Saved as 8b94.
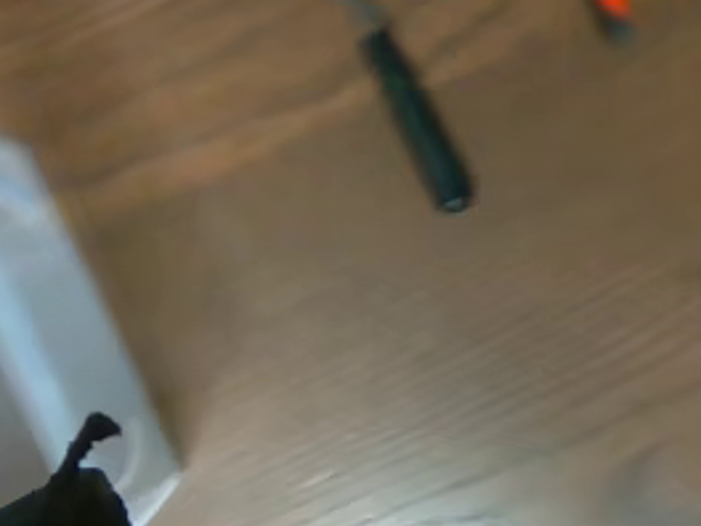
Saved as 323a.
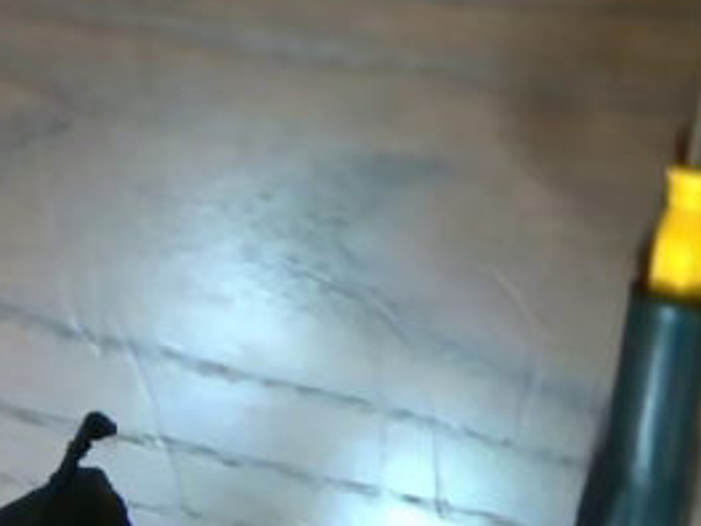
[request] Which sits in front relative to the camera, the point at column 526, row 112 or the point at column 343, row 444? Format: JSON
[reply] {"value": "point at column 526, row 112"}
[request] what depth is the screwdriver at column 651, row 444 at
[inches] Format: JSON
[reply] {"value_in": 6.3}
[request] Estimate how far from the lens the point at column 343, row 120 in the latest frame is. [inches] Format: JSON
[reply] {"value_in": 6.9}
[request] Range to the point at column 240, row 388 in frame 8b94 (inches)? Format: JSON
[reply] {"value_in": 15.1}
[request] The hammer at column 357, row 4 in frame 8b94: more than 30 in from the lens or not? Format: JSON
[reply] {"value": false}
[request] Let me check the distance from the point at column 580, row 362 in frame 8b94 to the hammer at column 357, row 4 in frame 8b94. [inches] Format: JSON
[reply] {"value_in": 7.1}
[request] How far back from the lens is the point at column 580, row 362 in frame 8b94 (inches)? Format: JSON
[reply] {"value_in": 14.2}
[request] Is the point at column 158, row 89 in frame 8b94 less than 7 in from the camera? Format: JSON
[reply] {"value": false}
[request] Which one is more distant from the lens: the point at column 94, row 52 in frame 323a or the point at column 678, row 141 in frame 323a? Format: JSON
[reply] {"value": "point at column 94, row 52 in frame 323a"}
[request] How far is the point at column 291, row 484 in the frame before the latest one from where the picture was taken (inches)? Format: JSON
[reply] {"value_in": 15.0}
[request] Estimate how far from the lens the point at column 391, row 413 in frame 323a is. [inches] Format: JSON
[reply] {"value_in": 7.5}
